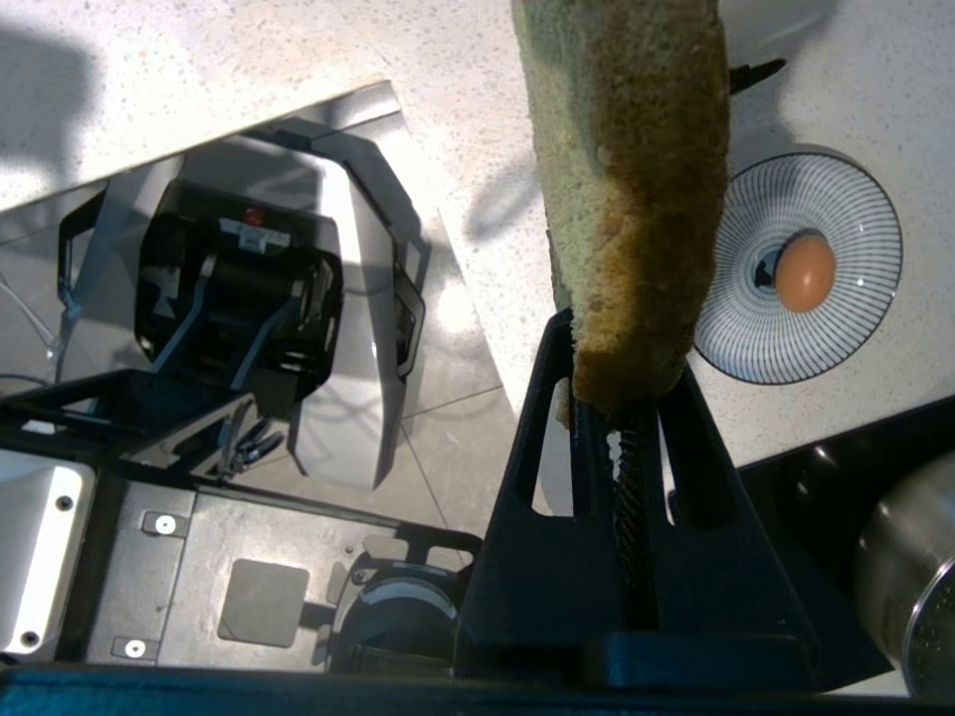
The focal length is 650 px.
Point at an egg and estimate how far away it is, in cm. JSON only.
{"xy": [808, 265], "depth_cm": 46.6}
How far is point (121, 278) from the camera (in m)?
1.062
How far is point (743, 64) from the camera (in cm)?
46.2
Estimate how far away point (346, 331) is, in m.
1.172
